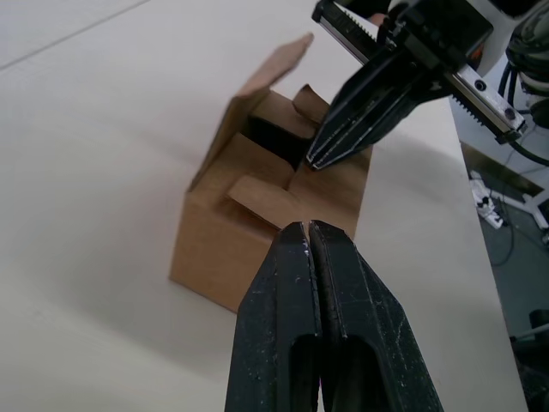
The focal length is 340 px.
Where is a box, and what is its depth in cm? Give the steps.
Position in the image: (252, 188)
Opposite edges: (211, 143), (358, 214)
Size in pixels = sqrt((358 - 211)^2 + (214 - 143)^2) = 163 px
Real size: about 6.8 cm
Distance = focal length * real size / size in pixels = 340 * 6.8 / 163 = 14.2 cm
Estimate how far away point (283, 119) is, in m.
0.15
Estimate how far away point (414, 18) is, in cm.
15.0
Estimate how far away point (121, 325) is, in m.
0.15
